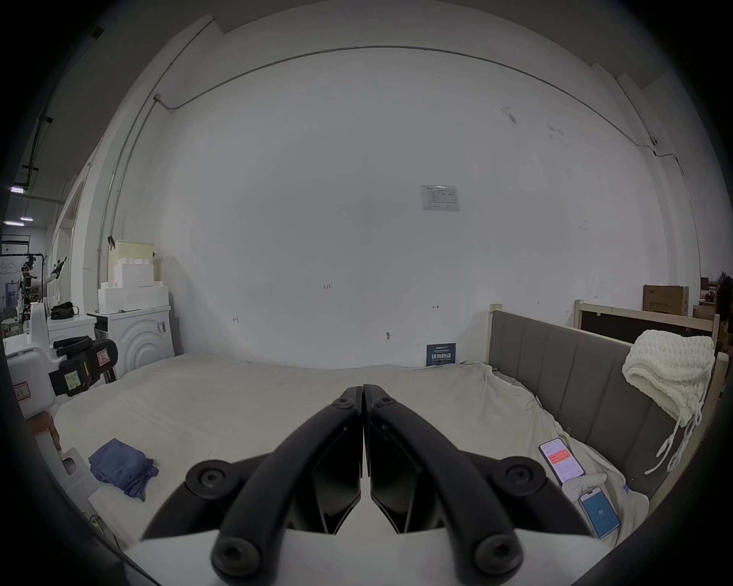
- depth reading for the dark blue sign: 119 centimeters
